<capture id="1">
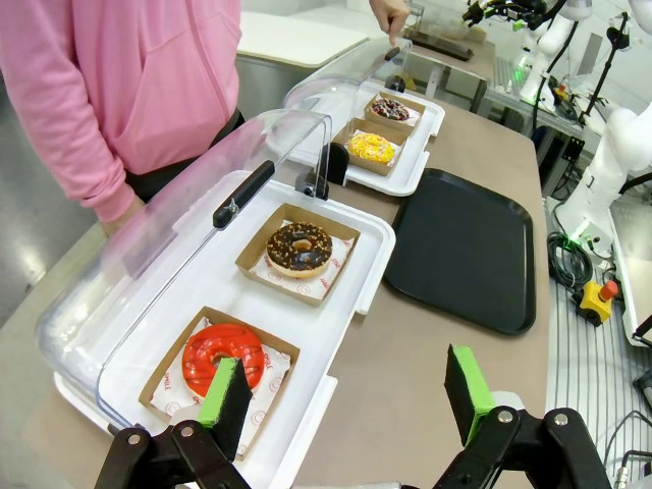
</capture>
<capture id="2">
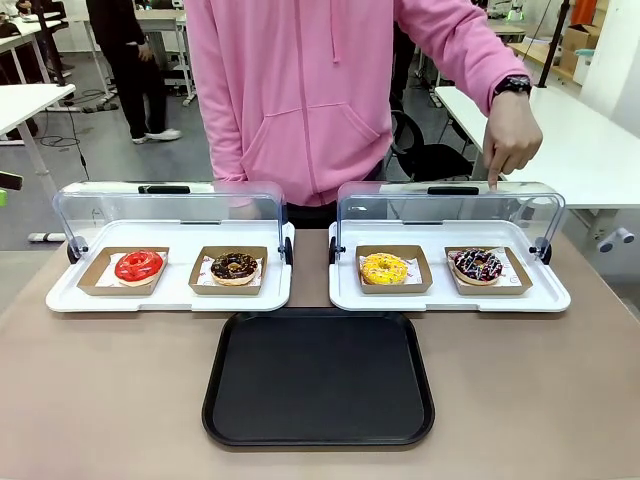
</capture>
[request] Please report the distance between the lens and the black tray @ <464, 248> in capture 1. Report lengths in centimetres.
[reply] 58.9 centimeters
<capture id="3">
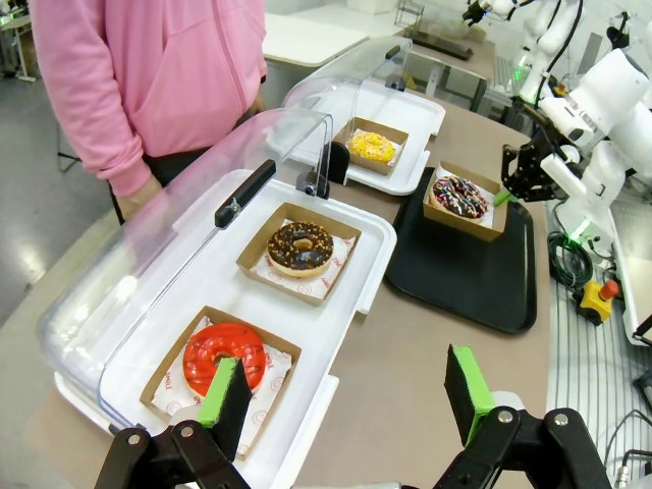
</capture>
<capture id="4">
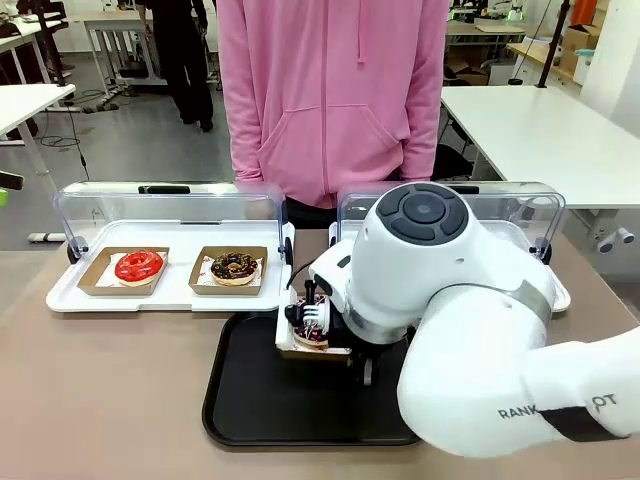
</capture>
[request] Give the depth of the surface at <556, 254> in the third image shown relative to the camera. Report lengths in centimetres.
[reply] 81.1 centimeters
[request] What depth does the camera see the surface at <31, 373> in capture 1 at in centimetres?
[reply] 96.1 centimeters
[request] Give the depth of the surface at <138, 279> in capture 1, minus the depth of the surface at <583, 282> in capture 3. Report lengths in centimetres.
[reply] -47.9 centimeters
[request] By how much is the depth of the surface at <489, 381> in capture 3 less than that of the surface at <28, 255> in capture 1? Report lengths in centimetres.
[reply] 88.5 centimeters
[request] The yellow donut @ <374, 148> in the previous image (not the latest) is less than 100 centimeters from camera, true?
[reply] Yes
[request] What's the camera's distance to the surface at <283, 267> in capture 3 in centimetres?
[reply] 47.8 centimeters
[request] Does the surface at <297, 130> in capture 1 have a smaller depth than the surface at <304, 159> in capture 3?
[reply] Yes
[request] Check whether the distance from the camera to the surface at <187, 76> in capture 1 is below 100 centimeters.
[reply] Yes
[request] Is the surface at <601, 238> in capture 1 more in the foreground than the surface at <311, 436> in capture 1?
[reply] No
